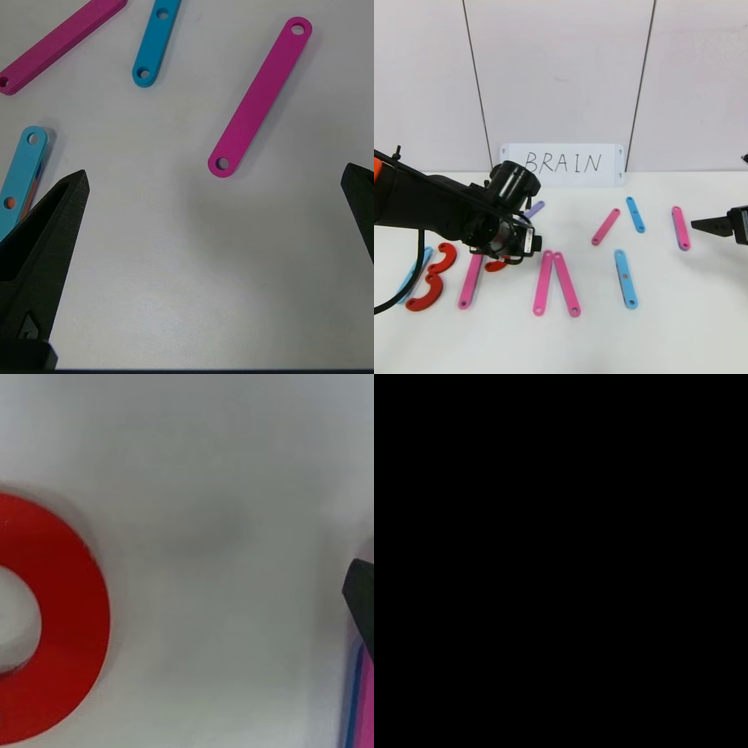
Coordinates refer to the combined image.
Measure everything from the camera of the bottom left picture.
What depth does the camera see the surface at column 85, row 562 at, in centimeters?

13.6 cm

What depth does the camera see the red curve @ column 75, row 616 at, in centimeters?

13.7 cm

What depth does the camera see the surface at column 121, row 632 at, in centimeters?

14.7 cm

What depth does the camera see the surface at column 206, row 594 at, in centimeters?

15.0 cm

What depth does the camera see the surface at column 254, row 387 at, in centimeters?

14.8 cm

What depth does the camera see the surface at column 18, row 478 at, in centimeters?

13.8 cm

